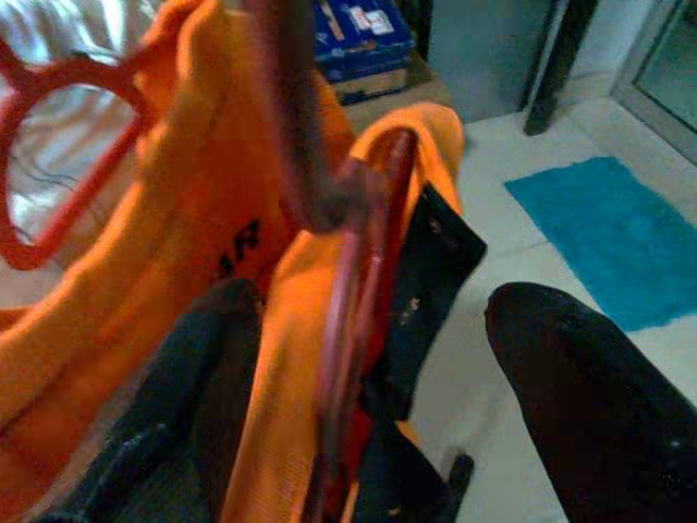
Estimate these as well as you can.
The surface at <125, 86> has a depth from the camera of 6.8 in.
The picture puts the surface at <239, 321> at a depth of 3.2 in.
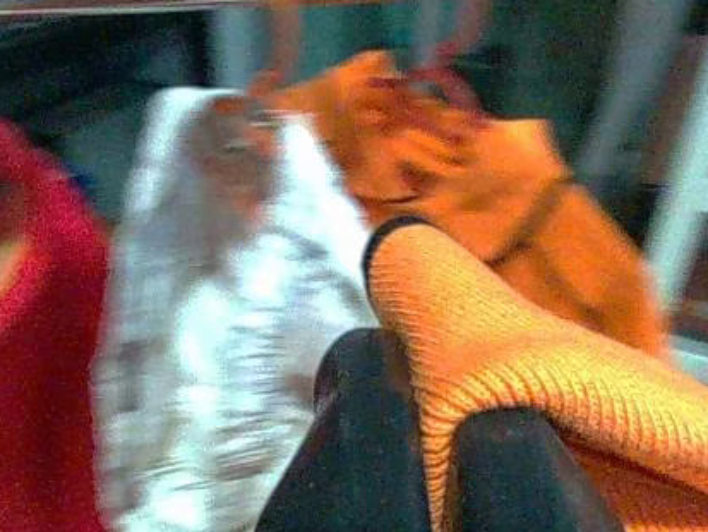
The surface at <398, 474> has a depth from the camera of 2.5 in.
The picture puts the surface at <475, 184> at a depth of 17.2 in.
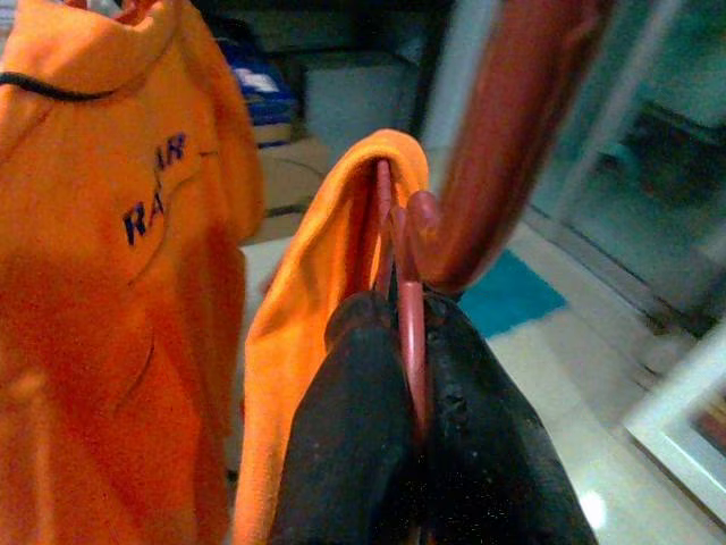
The surface at <124, 388> has a depth from the camera of 11.0 in.
The picture puts the surface at <102, 74> at a depth of 9.8 in.
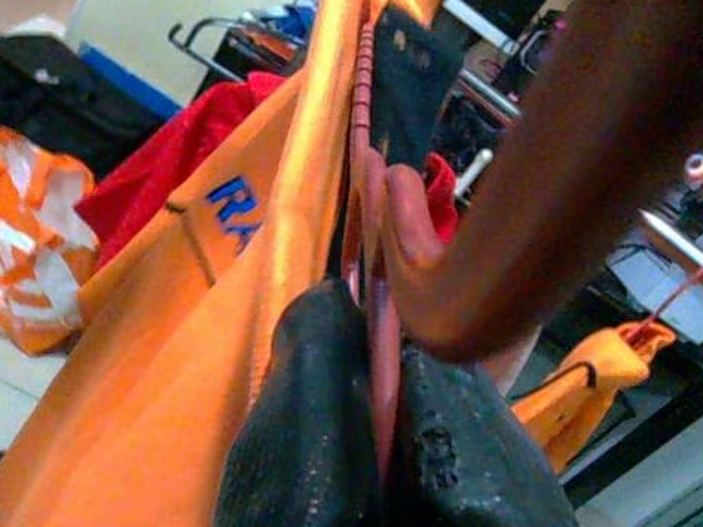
The surface at <329, 76> has a depth from the camera of 5.4 in.
The picture puts the surface at <321, 250> at a depth of 4.4 in.
